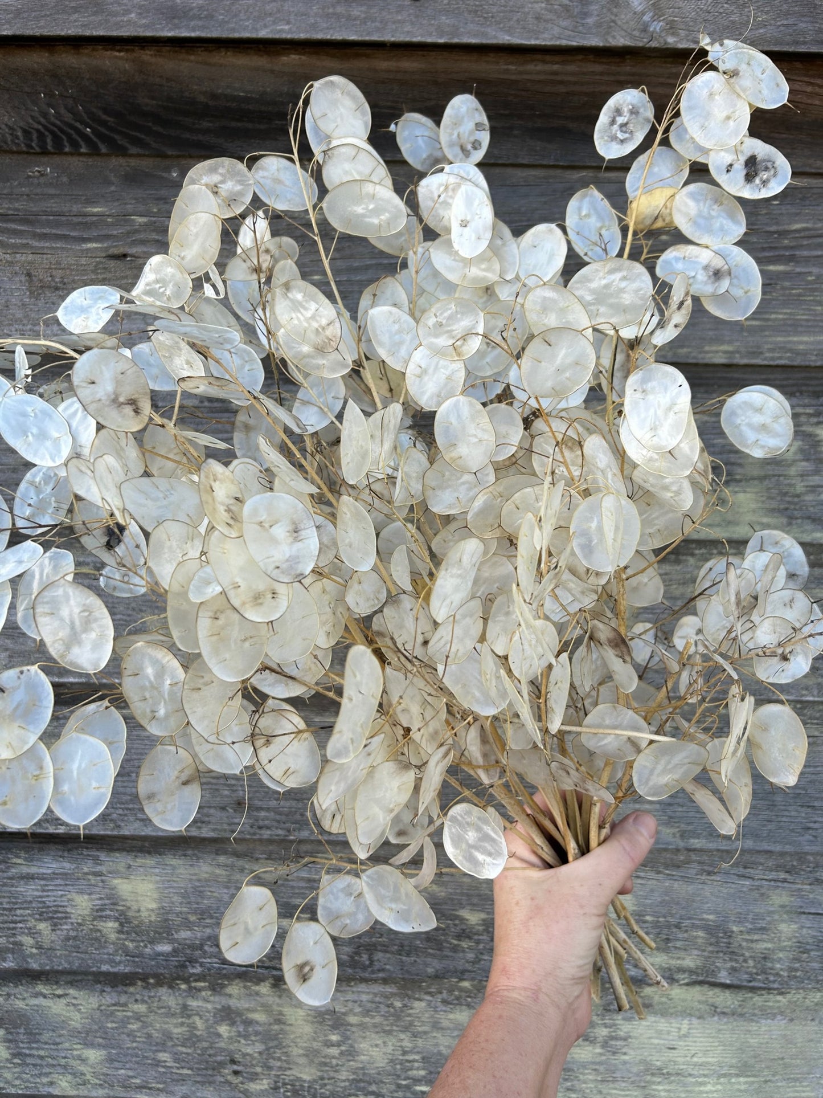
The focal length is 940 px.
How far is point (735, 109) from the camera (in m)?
0.47
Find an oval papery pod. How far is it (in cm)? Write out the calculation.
Pixel: (356, 704)
Edges: (342, 761), (369, 650)
Span in the image = √((369 − 342)² + (761 − 650)²) = 114 px
True span ≈ 4.8 cm
Depth = focal length × true span / span in the image = 940 × 4.8 / 114 = 39.6 cm
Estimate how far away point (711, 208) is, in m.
0.49
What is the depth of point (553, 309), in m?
0.42
